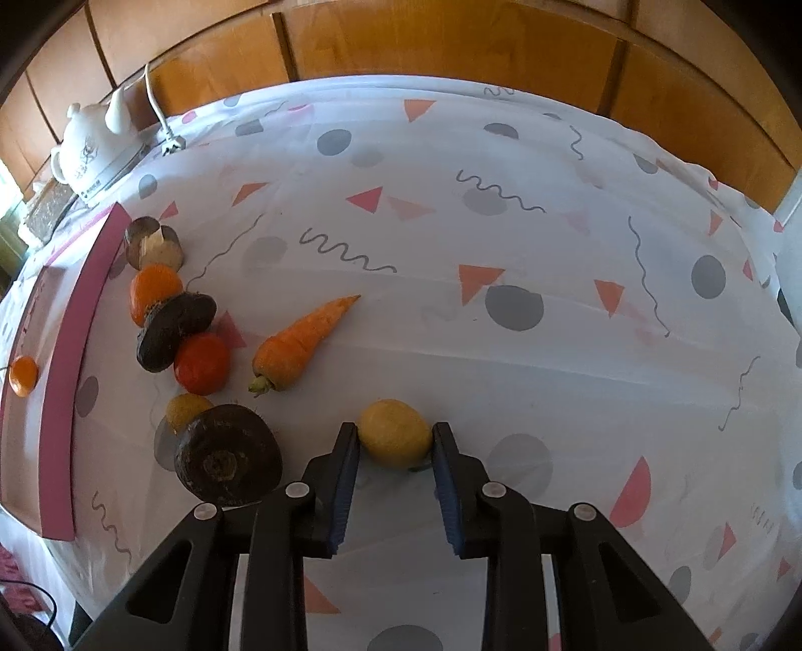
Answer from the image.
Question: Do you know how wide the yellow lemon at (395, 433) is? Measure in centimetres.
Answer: 3.1 centimetres

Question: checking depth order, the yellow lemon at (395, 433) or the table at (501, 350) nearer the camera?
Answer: the yellow lemon

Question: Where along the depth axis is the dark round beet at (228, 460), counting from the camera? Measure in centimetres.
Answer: 9.9 centimetres

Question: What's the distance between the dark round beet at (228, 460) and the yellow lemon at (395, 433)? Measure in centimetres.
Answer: 6.5 centimetres

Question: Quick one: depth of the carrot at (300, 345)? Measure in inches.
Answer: 5.3 inches

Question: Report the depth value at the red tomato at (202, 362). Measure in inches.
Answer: 4.9 inches

